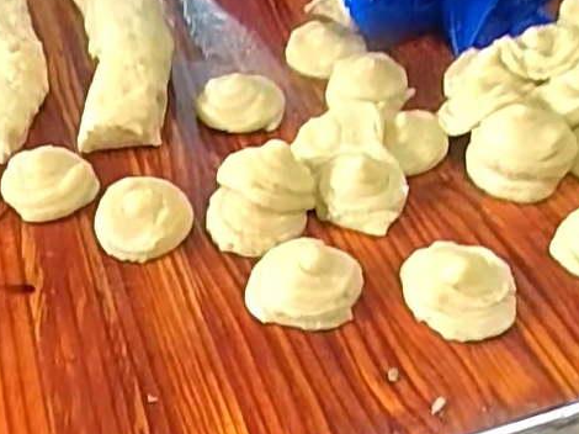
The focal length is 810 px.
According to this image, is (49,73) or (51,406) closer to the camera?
(51,406)

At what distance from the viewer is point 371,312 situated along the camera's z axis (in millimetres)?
616

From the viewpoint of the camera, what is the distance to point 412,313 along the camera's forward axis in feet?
2.00

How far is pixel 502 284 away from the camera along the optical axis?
23.98 inches

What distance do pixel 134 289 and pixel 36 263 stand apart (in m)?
0.10

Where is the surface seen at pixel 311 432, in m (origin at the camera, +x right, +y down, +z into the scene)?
(0.015, 0.146, 0.543)

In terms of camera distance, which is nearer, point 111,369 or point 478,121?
point 111,369

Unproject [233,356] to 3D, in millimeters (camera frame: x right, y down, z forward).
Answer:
(-41, 102, 584)

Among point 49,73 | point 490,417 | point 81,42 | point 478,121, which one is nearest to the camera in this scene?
point 490,417

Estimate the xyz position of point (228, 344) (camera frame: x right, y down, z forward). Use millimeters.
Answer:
(-45, 95, 595)

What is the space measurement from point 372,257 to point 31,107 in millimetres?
361

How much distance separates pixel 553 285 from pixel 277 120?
31.9 cm

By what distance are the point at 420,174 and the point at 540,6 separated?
33.6 centimetres

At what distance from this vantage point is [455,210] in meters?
0.70

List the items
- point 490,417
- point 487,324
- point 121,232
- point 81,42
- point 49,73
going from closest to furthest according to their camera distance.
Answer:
point 490,417
point 487,324
point 121,232
point 49,73
point 81,42

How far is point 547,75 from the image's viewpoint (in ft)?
2.60

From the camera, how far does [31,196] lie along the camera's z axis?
70.2cm

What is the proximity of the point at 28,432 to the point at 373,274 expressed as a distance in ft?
0.94

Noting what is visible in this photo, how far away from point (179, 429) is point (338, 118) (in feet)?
1.07

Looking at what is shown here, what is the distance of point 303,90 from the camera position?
0.85 metres

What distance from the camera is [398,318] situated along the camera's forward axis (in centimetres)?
60.9

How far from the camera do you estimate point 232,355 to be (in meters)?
0.58
